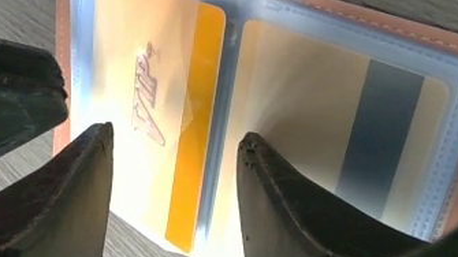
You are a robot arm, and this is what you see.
Question: Would a small rightward step of the gripper, as seen by the wrist camera, shrink its side-to-side gap to the wallet?
Answer: yes

Question: To bring the gold credit card at 157,41 into the middle of the view after focusing on the wallet, should I tell the operator to pan left or right?
Answer: left

Question: To slide the gold credit card at 157,41 toward the centre of the photo, which side of it should you push on, left or right?
Answer: left

